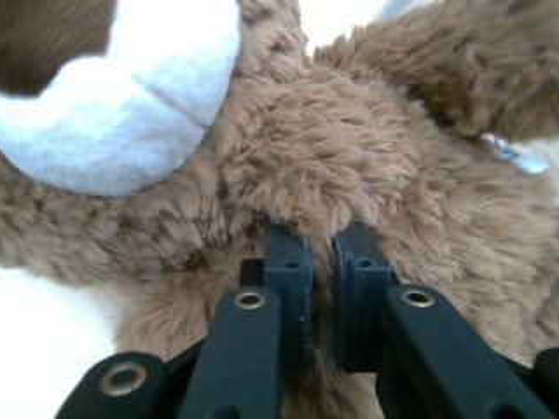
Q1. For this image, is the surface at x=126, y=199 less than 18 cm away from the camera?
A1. yes

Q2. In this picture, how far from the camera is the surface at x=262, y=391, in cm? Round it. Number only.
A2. 5

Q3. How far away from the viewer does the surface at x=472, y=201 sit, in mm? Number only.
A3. 125

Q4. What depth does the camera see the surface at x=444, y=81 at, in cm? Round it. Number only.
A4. 13

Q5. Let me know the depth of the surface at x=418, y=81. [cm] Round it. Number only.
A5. 14

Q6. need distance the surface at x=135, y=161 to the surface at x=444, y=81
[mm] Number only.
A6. 105

